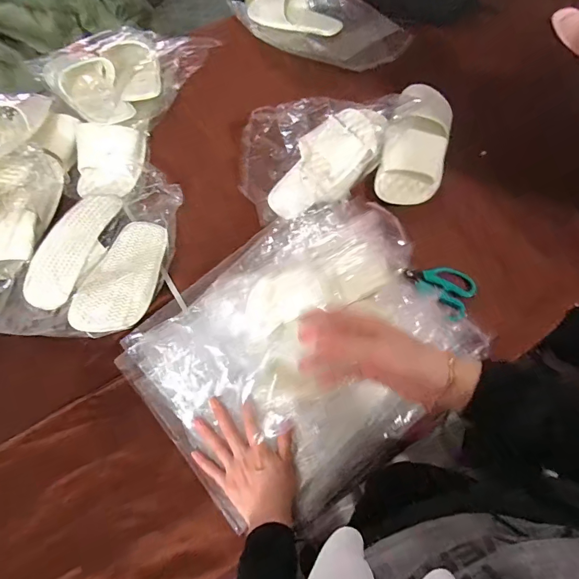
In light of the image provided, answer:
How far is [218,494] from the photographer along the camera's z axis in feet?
1.677

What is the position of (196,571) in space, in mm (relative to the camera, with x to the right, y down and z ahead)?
(-118, 361, 495)

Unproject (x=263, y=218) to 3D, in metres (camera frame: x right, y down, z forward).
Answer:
(-0.046, -0.128, 0.693)

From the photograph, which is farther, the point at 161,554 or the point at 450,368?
the point at 161,554

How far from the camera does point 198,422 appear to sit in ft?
1.808

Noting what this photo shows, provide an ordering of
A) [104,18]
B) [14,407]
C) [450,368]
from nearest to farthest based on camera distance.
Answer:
[450,368]
[14,407]
[104,18]

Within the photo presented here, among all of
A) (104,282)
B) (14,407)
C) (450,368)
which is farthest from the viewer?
(14,407)

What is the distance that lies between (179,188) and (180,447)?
0.434 m

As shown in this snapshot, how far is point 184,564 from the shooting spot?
495 mm

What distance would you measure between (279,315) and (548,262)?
49.8 cm

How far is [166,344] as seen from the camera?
0.551m

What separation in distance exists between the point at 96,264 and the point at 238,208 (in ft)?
0.826

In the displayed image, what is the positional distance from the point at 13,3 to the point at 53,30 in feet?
0.462

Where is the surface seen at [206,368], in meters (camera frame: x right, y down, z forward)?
(-0.119, 0.114, 0.559)

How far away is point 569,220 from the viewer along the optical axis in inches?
26.90

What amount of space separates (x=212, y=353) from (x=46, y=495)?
0.938 feet

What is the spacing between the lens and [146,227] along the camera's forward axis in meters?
0.676

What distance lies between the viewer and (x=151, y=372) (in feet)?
1.814

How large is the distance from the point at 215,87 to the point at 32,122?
47.6 cm

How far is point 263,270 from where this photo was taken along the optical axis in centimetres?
59.9

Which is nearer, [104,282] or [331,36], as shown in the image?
[104,282]

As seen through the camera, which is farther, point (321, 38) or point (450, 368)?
point (321, 38)

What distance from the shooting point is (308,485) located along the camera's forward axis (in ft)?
1.688
